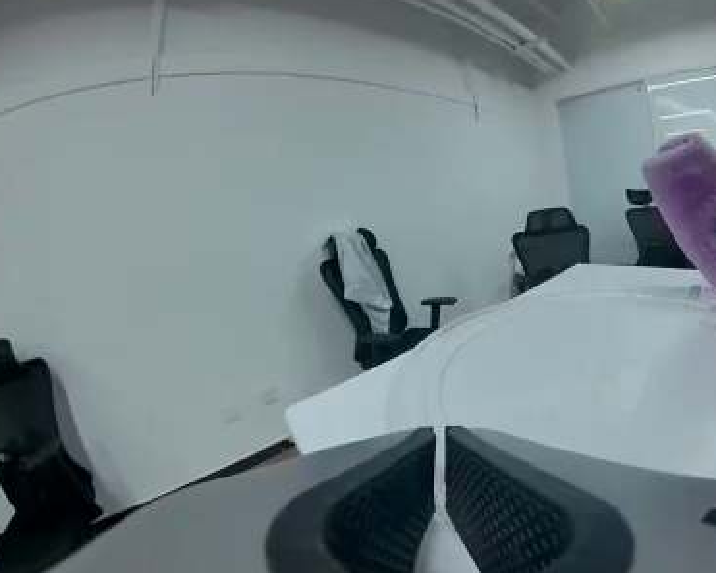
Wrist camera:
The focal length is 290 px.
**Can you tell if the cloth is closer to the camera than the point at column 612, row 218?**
yep

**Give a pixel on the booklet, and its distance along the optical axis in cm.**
no booklet in this image

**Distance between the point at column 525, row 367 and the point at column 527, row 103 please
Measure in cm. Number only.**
381

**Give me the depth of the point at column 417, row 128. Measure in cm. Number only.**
200

